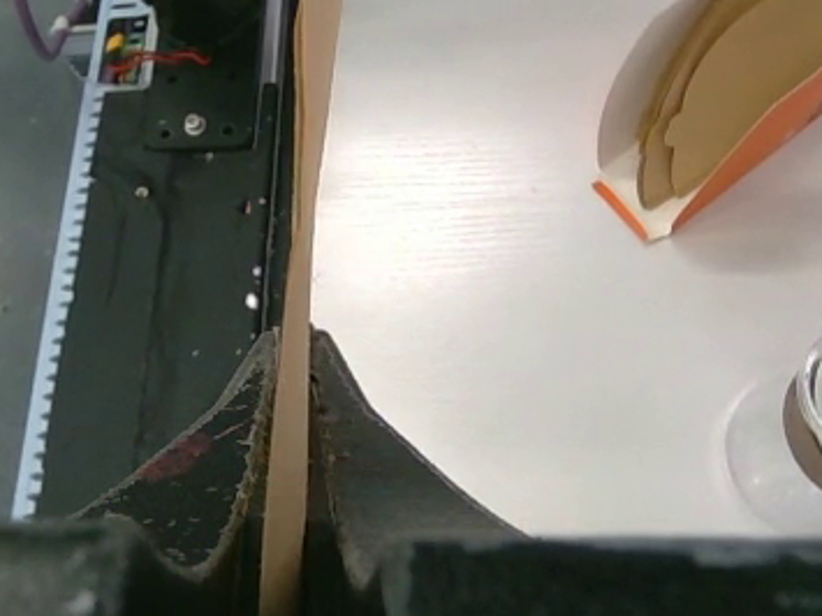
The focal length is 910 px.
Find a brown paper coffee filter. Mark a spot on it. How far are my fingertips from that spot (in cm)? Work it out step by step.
Where the fingertips would meet: at (296, 353), depth ≈ 14.9 cm
Brown paper coffee filter: at (786, 38), depth ≈ 43.4 cm
Ahead = object depth - fingertip depth = 43.4 - 14.9 = 28.5 cm
Right of the fingertips ≈ 22.8 cm
Down from the fingertips ≈ -11.3 cm
Straight-line distance = √(ahead² + right² + down²) = √(28.5² + 22.8² + (-11.3)²) = 38.2 cm
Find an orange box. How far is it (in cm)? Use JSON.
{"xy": [744, 61], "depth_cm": 44.0}
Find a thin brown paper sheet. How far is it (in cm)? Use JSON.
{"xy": [290, 452], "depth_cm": 9.4}
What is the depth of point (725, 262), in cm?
47.9
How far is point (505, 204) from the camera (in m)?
0.516
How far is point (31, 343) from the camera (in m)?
0.531
